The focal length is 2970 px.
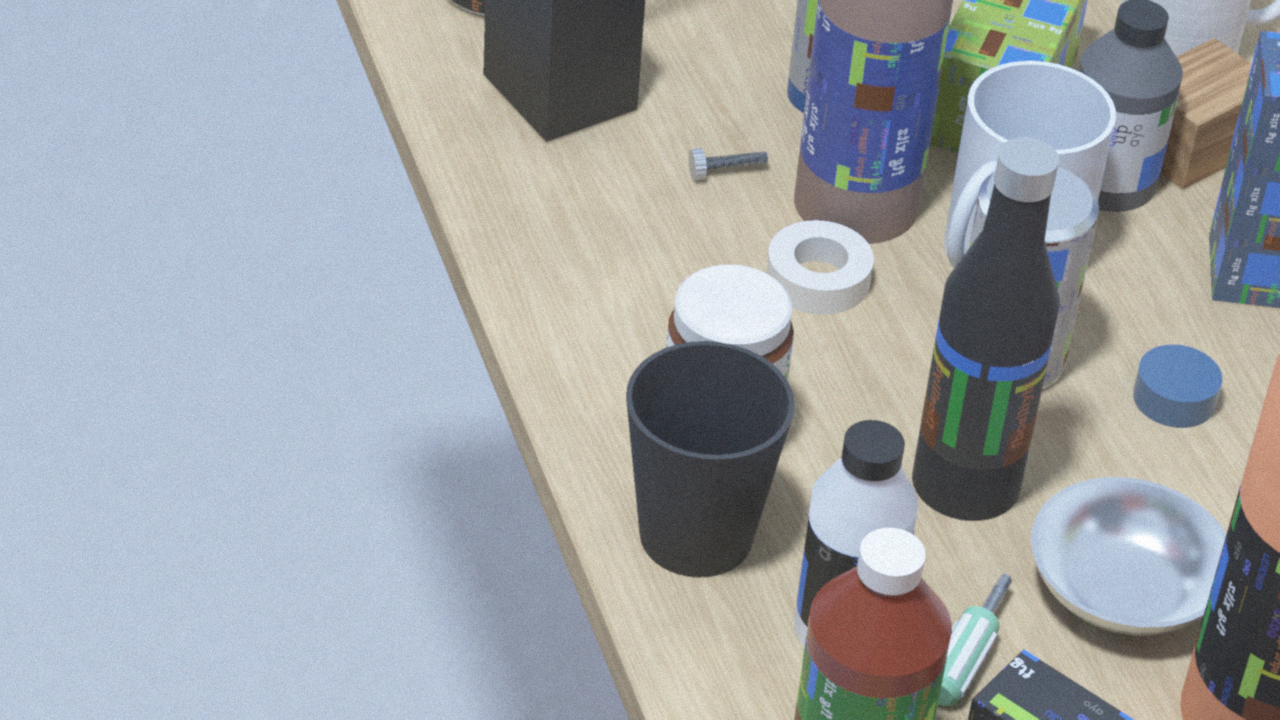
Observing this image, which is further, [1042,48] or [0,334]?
[0,334]

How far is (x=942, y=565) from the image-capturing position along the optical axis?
5.189 ft

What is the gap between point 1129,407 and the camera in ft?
5.508

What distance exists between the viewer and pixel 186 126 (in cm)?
318.1

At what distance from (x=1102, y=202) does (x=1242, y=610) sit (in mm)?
430

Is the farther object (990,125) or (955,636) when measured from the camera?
(990,125)

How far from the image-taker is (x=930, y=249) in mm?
1768

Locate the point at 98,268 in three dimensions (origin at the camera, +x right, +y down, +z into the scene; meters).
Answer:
(-0.549, -0.093, 3.009)

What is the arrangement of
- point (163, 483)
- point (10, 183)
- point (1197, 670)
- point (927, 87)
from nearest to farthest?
point (1197, 670)
point (927, 87)
point (163, 483)
point (10, 183)

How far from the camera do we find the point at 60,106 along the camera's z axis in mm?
3193

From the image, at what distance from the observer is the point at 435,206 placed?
69.76 inches

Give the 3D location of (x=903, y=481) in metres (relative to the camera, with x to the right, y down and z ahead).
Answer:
(0.130, 0.060, 1.466)

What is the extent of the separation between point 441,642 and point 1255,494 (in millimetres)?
1379

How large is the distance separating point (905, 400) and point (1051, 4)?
31.0cm

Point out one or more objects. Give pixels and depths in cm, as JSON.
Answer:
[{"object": "bowl", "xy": [1128, 554], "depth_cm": 159.0}, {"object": "bottle", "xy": [992, 347], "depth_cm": 151.9}]

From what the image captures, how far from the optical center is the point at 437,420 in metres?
2.879

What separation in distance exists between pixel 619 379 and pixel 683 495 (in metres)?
0.173

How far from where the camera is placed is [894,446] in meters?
1.451
